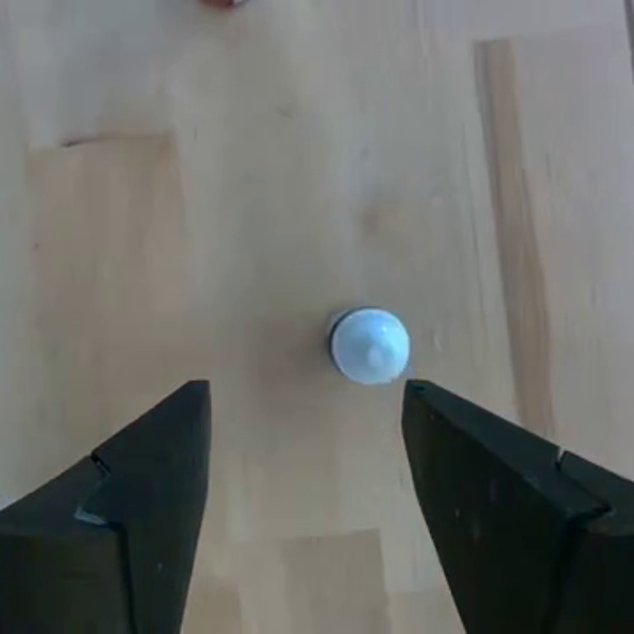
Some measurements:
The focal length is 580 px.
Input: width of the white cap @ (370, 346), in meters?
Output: 0.019
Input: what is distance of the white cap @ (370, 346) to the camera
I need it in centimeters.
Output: 13.2
